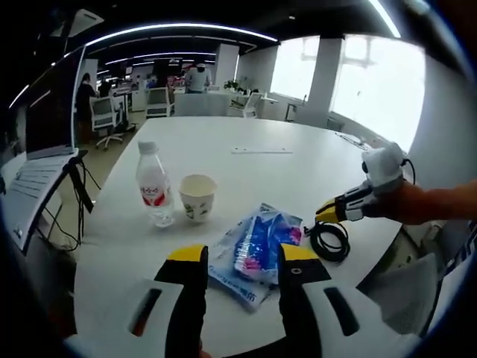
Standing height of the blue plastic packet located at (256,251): 42 mm.
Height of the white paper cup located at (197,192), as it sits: 79 mm.
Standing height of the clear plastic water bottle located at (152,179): 165 mm.
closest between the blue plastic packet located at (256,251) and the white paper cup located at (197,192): The blue plastic packet.
